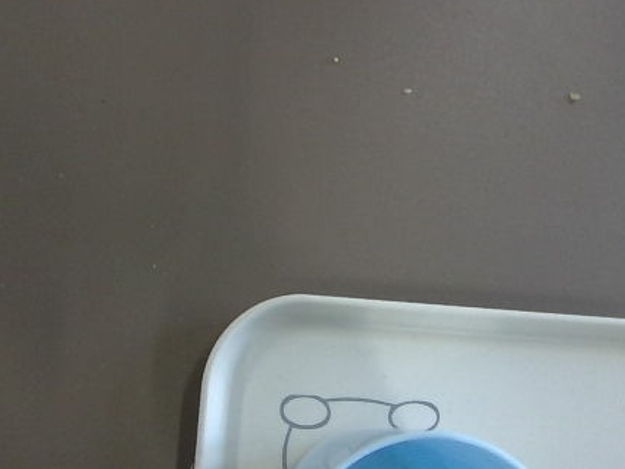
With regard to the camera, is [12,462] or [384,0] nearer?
[12,462]

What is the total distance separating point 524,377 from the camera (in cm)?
26.5

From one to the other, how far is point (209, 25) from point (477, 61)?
4.32 inches

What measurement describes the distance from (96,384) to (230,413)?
0.049m

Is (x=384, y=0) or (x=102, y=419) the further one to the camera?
(x=384, y=0)

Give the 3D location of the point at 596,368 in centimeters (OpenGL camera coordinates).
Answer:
(11.1, -5.2, -27.0)

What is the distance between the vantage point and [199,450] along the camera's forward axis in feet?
0.774

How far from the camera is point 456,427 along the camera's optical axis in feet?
0.850

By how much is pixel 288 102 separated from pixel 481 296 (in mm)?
107

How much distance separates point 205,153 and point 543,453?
6.79 inches

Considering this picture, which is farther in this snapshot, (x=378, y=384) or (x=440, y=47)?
(x=440, y=47)

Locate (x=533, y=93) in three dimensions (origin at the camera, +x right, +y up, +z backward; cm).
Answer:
(9.1, 5.8, -28.4)

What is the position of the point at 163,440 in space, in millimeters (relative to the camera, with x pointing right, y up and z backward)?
(-53, -74, -244)

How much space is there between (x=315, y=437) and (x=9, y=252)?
130mm

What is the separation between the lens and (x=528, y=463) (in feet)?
0.859

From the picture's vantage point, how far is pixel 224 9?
0.270 metres

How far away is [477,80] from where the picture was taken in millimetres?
281

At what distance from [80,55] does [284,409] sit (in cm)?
15.4

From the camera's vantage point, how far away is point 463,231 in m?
0.271

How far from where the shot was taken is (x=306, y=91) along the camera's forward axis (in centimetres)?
27.0

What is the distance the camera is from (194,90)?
0.264 metres
